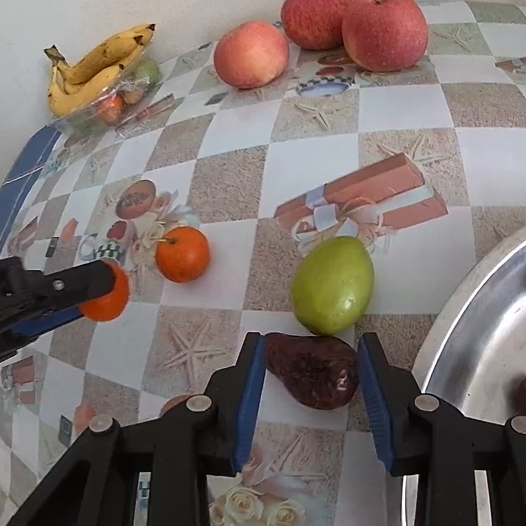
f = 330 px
### Width of the green pear-shaped fruit at (332, 285) greater than 6 cm? (Y/N)
N

